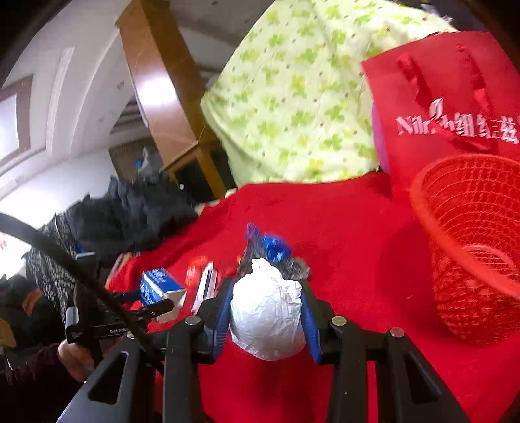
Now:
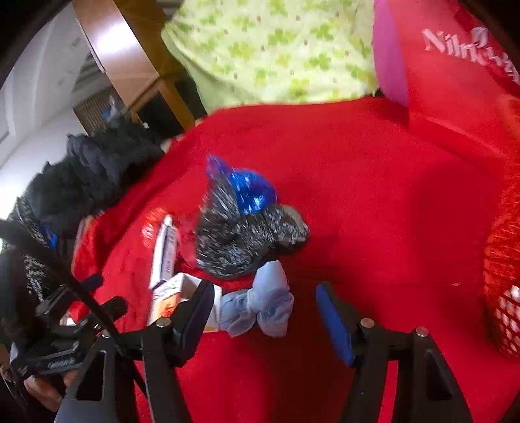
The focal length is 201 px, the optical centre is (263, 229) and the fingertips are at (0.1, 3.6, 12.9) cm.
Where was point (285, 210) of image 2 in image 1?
[296, 260]
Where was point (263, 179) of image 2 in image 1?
[284, 241]
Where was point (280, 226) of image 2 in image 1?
[292, 269]
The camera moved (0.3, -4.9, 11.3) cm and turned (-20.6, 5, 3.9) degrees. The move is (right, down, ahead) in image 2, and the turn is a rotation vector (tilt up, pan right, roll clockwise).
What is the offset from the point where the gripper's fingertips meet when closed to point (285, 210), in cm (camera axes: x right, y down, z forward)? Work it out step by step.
Match in image 1: (296, 260)
Lens distortion: small
Corrected for the turn = (296, 260) rotated by (20.6, -5, -3.9) degrees = (278, 185)
Shift in y = 185 - 210 = -25 px
Pixels from centre = 185 - 229 = -44 px
Depth = (focal length · move down - pixels from centre · move ahead) / shift = (201 · (-4.9) - (-44) · 11.3) / (-25) = (-984.9 - (-497.2)) / (-25) = -487.7 / (-25) = 19.5 cm
Right of the camera = (x - centre x) · depth / focal length = (285 - 263) · 19.5 / 201 = 2.1 cm
Down from the camera = (y - centre y) · depth / focal length = (210 - 229) · 19.5 / 201 = -1.8 cm
From the fingertips = (right, down, depth) - fingertips = (2.1, -1.8, 19.5) - (0.1, 3.6, 12.9) = (2.0, -5.4, 6.6) cm
Is that point where the fingertips would close? no
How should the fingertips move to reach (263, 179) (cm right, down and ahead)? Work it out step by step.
Match in image 1: (284, 241)
Lens distortion: too large to triangulate
Depth ≈ 23.4 cm
Right of the camera ≈ 0.1 cm
Down from the camera ≈ -6.0 cm
From the fingertips = (right, down, depth) - fingertips = (0.1, -6.0, 23.4) - (0.1, 3.6, 12.9) = (0.0, -9.6, 10.5) cm
Is that point where the fingertips would close? no
